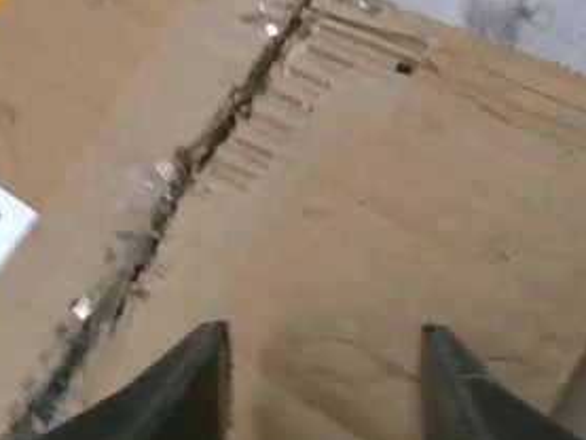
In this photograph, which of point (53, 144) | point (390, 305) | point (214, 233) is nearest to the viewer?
point (390, 305)

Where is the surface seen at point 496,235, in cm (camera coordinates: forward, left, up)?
(15.1, -3.8, -0.3)

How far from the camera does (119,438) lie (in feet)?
0.307

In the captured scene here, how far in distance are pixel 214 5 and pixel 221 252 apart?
6.6 cm

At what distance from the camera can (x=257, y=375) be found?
0.160m

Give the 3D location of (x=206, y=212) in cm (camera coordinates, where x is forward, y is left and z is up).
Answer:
(18.1, 1.8, 0.1)

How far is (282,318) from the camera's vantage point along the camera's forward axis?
16.3cm

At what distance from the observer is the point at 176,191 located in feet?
0.614

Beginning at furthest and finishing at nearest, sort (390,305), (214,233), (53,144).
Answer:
1. (53,144)
2. (214,233)
3. (390,305)

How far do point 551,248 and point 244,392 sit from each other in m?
0.064

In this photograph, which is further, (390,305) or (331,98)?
(331,98)

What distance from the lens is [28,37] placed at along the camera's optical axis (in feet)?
0.754

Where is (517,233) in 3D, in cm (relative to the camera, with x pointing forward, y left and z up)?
(14.9, -4.1, -0.3)

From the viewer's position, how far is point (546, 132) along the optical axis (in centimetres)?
15.5

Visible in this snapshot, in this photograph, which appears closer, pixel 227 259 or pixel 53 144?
pixel 227 259

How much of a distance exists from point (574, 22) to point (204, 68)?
245mm

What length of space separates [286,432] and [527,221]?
0.194ft

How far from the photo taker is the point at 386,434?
0.144m

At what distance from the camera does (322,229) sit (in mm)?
167

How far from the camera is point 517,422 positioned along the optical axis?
95 mm

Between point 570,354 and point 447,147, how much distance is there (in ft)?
0.157

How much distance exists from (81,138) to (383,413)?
0.105 meters

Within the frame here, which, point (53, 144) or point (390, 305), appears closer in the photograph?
point (390, 305)
